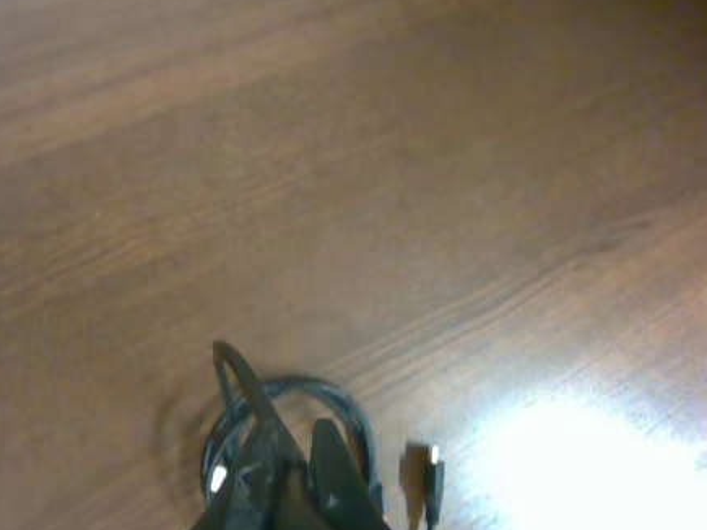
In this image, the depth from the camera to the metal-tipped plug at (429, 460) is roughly 402 mm.
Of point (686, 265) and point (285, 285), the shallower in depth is point (285, 285).
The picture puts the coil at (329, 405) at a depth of 390 mm.
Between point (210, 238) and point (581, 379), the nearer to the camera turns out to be point (210, 238).
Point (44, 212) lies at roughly 362 mm from the camera.
